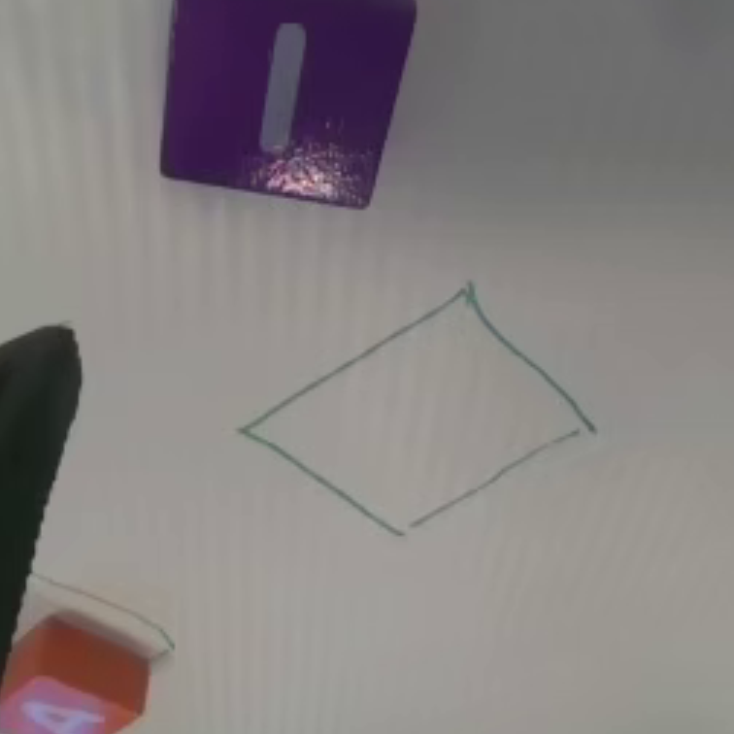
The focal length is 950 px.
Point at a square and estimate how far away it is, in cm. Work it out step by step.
Position in the image: (435, 412)
Opposite edges: (324, 486), (530, 359)
Apparent size = √((530 - 324)² + (486 - 359)²) = 242 px
Physical size ≈ 5.0 cm
Distance = focal length · physical size / apparent size = 950 · 5.0 / 242 = 19.6 cm
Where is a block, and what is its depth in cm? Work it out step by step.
Position in the image: (292, 16)
Opposite edges: (170, 49), (395, 94)
Apparent size = √((395 - 170)² + (94 - 49)²) = 229 px
Physical size ≈ 2.9 cm
Distance = focal length · physical size / apparent size = 950 · 2.9 / 229 = 12.0 cm
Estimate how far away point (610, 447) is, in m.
0.190
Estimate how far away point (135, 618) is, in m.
0.224
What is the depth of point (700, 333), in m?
0.171
